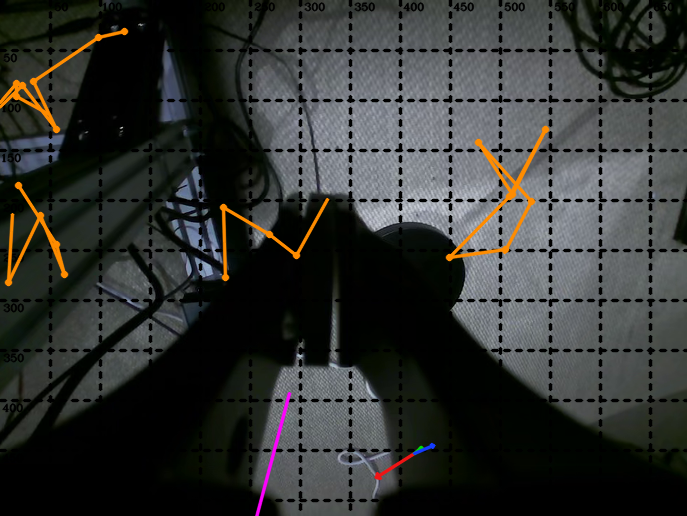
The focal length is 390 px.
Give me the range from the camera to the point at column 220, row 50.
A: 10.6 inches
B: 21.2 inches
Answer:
B
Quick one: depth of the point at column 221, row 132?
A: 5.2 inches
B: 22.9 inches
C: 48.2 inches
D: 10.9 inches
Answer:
B
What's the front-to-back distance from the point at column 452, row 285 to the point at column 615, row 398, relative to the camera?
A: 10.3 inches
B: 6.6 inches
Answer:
A
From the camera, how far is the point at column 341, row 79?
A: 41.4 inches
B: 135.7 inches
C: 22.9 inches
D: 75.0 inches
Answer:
C
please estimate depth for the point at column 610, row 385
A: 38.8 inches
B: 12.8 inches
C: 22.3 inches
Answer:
A
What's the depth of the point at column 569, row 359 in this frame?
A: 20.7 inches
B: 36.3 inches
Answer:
B
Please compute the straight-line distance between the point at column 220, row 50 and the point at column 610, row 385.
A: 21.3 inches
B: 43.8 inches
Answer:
B
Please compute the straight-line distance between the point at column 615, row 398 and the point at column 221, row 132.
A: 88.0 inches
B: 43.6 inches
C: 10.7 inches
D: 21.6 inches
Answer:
B
